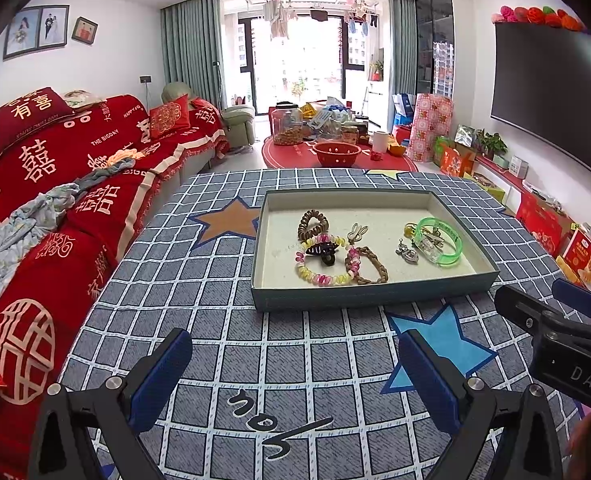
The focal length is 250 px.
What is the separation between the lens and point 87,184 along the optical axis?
906 millimetres

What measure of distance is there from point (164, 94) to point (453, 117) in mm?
3105

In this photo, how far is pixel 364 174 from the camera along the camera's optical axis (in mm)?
542

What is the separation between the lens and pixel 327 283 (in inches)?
10.23

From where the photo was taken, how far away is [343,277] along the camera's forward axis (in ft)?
0.856

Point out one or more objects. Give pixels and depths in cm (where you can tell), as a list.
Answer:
- red sofa (51, 184)
- pastel bead bracelet (324, 276)
- silver heart pendant (408, 254): 29.4 cm
- low red table (290, 157): 102.4 cm
- green bangle (439, 241)
- brown coil hair tie (312, 221)

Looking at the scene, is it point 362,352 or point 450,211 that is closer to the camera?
point 362,352

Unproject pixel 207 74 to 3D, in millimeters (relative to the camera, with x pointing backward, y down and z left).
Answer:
(-2620, -2227, 1156)

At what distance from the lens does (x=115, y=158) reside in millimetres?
1131

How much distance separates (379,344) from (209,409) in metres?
0.160

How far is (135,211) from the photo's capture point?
3.024 ft

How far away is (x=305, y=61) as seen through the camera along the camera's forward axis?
148.26 inches

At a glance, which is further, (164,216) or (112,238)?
(112,238)

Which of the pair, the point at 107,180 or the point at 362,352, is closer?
the point at 362,352

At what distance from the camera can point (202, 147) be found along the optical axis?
1.737m

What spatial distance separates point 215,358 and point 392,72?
3.694 metres

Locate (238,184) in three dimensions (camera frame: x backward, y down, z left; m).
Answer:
(-0.515, -0.121, 0.121)

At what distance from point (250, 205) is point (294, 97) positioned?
460.8 cm
